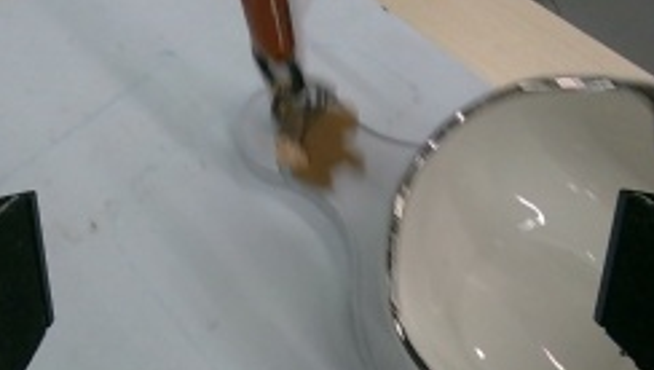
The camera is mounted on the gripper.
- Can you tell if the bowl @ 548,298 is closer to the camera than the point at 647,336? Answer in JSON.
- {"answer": false}
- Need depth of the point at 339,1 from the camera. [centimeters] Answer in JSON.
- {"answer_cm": 36.0}
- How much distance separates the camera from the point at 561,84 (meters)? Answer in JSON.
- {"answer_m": 0.200}
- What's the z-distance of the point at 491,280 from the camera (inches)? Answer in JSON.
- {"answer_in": 10.3}
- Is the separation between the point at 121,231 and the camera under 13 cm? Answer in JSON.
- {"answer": false}
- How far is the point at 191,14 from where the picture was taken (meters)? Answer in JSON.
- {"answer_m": 0.359}
